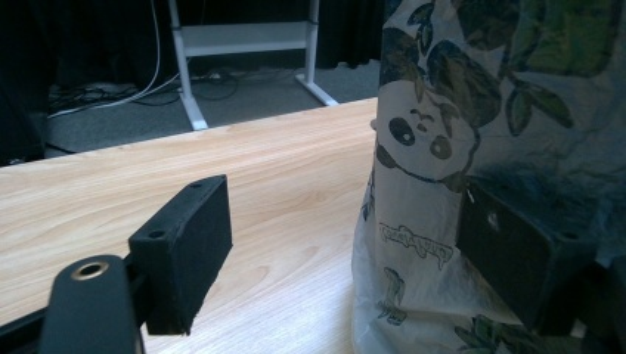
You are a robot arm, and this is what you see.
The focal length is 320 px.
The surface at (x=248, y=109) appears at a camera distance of 1712 mm.
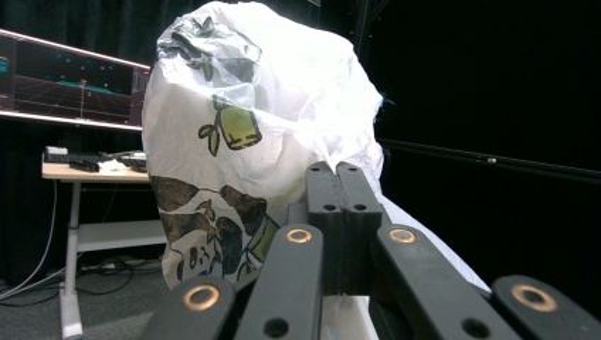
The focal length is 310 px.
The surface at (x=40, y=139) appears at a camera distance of 1507 mm.
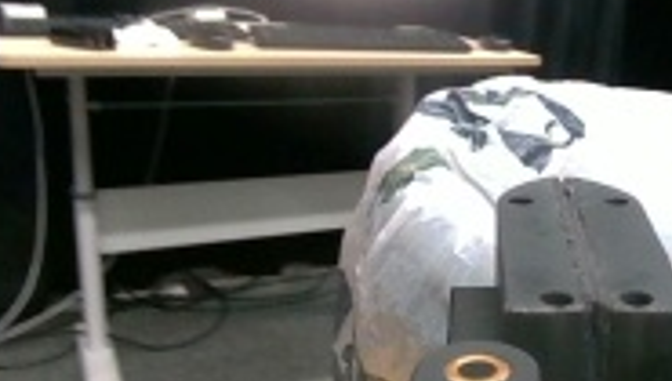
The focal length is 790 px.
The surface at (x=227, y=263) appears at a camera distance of 2211 mm.
